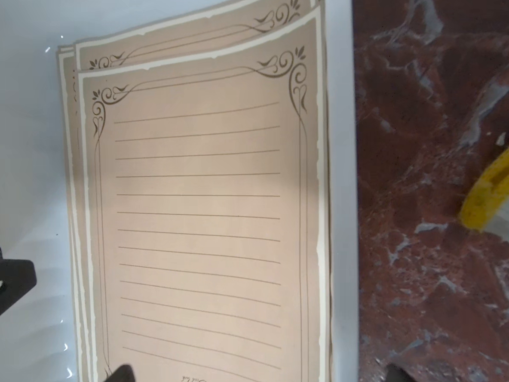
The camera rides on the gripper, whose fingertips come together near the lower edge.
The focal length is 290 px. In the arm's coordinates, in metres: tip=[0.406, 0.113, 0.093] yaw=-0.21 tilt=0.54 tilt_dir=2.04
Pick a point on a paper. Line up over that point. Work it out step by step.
Paper: pixel (204, 150)
Where the gripper would land: (306, 299)
Error right in the picture ~ -0.066 m
Error up in the picture ~ 0.082 m
Picture right, in the arm's axes = (cos(yaw), sin(yaw)) = (cos(-0.21), sin(-0.21)) = (0.978, -0.208)
Picture up, in the arm's axes = (-sin(yaw), cos(yaw)) = (0.208, 0.978)
Move = error right * picture right + error up * picture up = -0.066 * (0.978, -0.208) + 0.082 * (0.208, 0.978) = (-0.047, 0.094) m
Goal = tip + move = (0.406, 0.113) + (-0.047, 0.094) = (0.359, 0.207) m
Length of the move = sqrt((-0.047)**2 + 0.094**2) = 0.105 m
Lined up before the move (within 0.02 m)? 0.105 >= 0.02, so no
